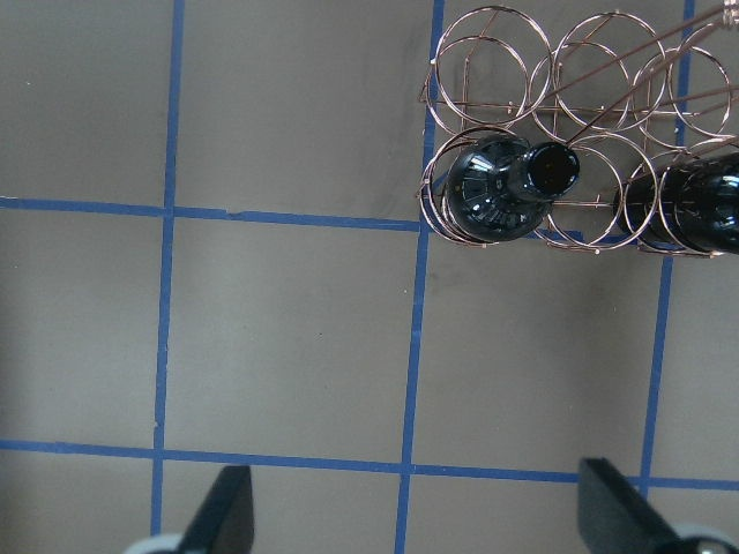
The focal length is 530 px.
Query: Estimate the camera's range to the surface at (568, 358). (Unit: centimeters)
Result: 52.5
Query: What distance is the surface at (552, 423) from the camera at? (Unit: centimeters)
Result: 53.0
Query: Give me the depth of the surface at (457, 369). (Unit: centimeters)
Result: 52.6
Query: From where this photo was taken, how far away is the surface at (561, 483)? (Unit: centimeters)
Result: 53.4
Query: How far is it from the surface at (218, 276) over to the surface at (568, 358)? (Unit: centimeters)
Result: 35.2
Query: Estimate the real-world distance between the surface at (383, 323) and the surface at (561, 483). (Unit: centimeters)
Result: 24.1
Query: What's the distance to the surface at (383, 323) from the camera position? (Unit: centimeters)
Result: 52.2
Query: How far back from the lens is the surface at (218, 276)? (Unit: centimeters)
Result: 51.7
